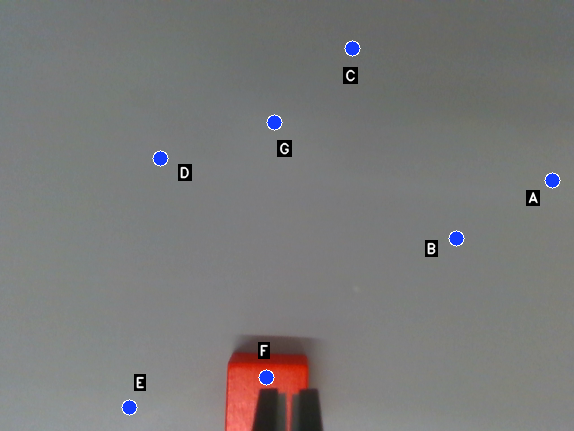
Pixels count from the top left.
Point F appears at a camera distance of 30.0 centimetres.
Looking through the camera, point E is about 32.2 centimetres away.
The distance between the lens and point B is 31.9 centimetres.
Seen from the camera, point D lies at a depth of 31.8 centimetres.
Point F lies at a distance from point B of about 13.4 centimetres.
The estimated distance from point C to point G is 6.1 centimetres.
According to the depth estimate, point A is 31.7 centimetres from the camera.
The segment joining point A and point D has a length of 22.6 centimetres.
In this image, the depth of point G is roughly 31.7 centimetres.
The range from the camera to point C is 31.5 centimetres.
